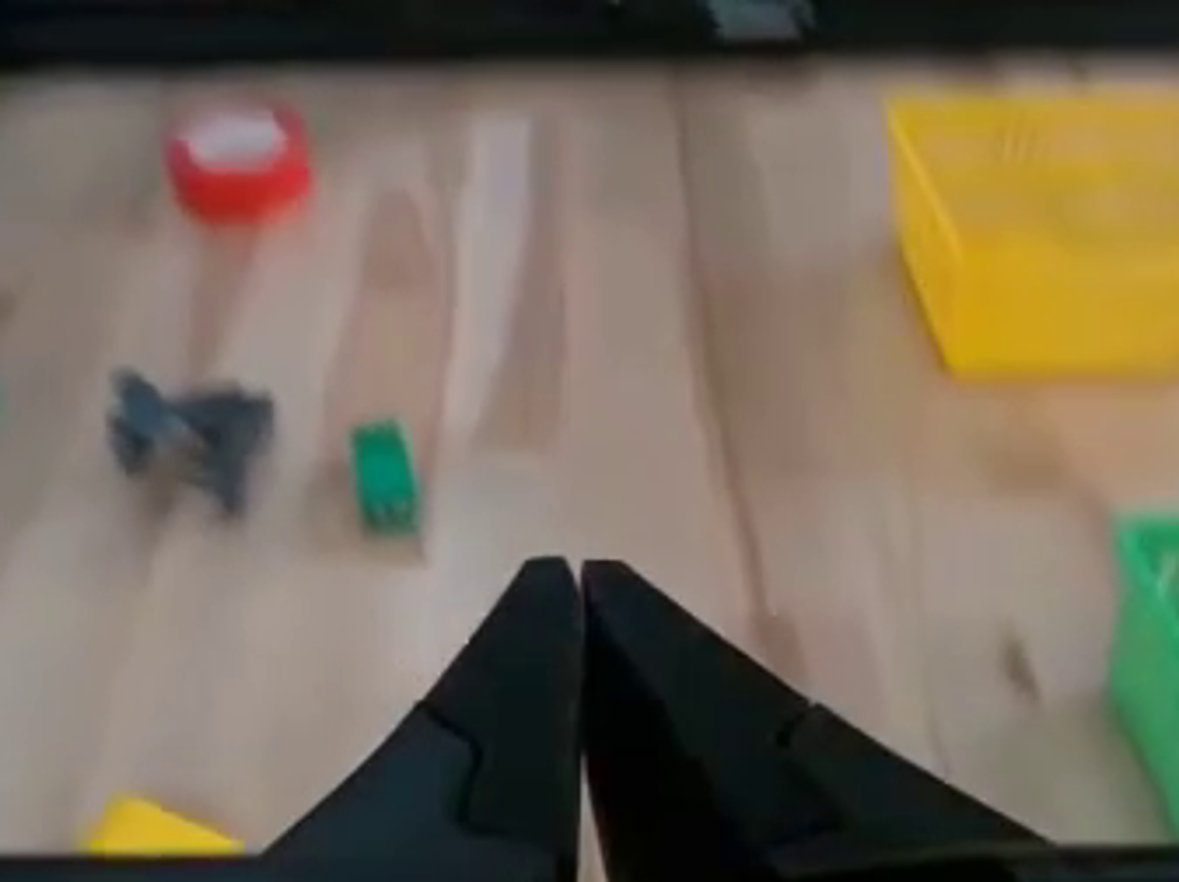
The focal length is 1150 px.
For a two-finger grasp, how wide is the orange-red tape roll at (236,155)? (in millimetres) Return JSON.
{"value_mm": 60}
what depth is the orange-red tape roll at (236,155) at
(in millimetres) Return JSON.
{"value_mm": 494}
